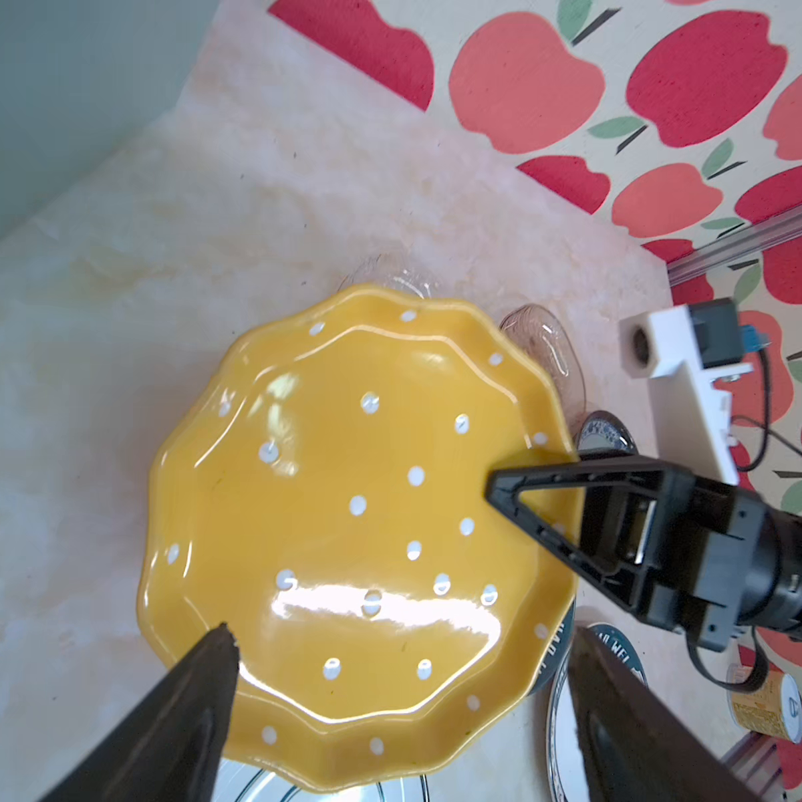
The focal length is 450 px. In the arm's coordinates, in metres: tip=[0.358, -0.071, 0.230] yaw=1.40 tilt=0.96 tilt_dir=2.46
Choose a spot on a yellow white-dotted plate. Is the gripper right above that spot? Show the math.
Yellow white-dotted plate: pixel (360, 514)
Spot straight below the gripper: (235, 607)
Offset right in the image ≈ 0.046 m
Offset up in the image ≈ 0.035 m
Image right, in the arm's axes = (cos(yaw), sin(yaw)) = (cos(1.40), sin(1.40)) = (0.170, 0.985)
Image up, in the arm's axes = (-sin(yaw), cos(yaw)) = (-0.985, 0.170)
Move = offset right × image right + offset up × image up = 0.046 × (0.170, 0.985) + 0.035 × (-0.985, 0.170) = (-0.027, 0.051) m
Goal = tip + move = (0.358, -0.071) + (-0.027, 0.051) = (0.331, -0.020) m
Distance to move = √((-0.027)² + 0.051²) = 0.058 m
Lined up (within 0.02 m)? 0.058 ≥ 0.02, so no
